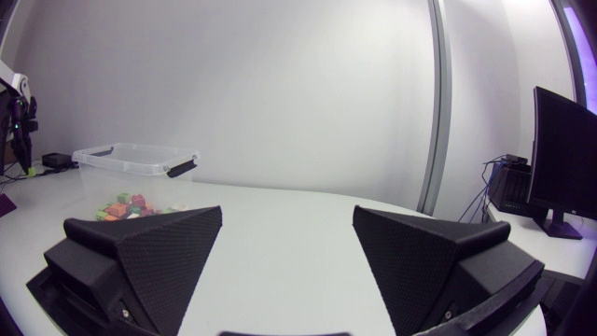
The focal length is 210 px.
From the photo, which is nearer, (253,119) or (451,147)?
(253,119)

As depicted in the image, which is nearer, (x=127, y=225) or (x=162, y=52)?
(x=127, y=225)

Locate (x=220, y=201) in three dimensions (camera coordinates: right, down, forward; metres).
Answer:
(-0.215, 0.136, 0.626)

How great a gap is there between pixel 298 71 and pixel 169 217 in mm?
773

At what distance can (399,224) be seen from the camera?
0.065 m

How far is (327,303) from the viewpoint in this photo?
26.1 centimetres

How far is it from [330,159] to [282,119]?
0.799ft

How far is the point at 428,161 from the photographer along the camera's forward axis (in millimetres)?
636

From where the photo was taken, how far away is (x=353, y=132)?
80.9 centimetres

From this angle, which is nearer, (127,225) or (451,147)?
(127,225)

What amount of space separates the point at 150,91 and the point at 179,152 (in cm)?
49.1

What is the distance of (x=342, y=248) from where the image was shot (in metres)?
0.423

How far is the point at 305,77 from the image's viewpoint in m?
0.759

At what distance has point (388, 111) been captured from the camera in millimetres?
804

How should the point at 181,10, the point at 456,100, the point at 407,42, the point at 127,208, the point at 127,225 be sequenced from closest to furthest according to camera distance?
1. the point at 127,225
2. the point at 127,208
3. the point at 181,10
4. the point at 407,42
5. the point at 456,100

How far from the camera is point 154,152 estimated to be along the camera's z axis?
452mm

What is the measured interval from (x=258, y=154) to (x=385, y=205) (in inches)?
19.99

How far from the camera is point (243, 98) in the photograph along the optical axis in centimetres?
75.6

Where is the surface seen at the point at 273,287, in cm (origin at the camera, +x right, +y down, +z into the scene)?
(-2.6, 20.8, 29.5)

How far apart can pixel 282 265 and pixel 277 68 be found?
25.94 inches

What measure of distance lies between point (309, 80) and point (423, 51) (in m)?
0.597

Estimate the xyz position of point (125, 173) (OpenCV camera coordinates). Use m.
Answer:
(-0.284, 0.027, 0.285)

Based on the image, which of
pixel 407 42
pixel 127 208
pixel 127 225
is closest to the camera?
pixel 127 225
